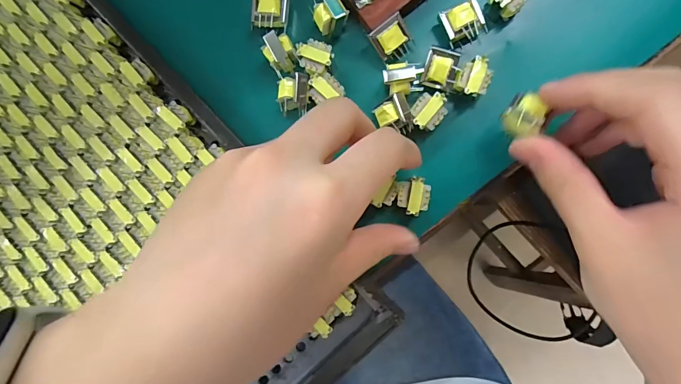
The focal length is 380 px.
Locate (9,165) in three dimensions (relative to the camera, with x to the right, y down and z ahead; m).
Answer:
(-0.199, -0.016, 0.226)

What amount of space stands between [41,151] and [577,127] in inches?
11.55

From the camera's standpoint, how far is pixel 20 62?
0.732 feet

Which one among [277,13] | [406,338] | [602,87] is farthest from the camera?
[406,338]

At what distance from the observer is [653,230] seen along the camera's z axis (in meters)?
0.139

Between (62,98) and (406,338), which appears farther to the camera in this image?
(406,338)

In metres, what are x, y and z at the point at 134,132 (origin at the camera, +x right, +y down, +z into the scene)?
(-0.118, -0.034, 0.214)

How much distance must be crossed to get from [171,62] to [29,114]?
91 millimetres

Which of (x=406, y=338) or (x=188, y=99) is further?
(x=406, y=338)

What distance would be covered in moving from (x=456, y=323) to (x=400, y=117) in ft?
0.880

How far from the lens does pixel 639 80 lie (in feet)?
0.442

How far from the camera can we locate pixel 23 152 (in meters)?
0.224

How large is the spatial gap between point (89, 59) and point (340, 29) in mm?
146

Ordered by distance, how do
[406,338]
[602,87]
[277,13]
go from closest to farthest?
[602,87]
[277,13]
[406,338]

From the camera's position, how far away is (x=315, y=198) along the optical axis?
124 mm

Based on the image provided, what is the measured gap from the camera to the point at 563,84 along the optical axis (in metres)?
0.158

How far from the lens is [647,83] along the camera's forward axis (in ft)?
0.436

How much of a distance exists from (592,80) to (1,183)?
316mm

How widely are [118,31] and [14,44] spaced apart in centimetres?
6.3

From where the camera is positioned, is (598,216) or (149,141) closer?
(598,216)

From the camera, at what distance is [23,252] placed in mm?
225

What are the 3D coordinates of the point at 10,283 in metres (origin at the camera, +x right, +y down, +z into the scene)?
(-0.199, 0.055, 0.226)

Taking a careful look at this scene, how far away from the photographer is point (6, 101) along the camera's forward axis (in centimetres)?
22.5
